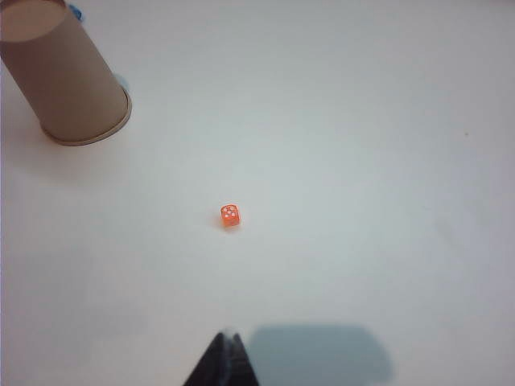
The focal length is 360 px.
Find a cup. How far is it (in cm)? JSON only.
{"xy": [68, 80], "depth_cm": 25.9}
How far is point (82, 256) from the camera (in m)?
0.258
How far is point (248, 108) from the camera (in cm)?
32.1
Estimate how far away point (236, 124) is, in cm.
31.3
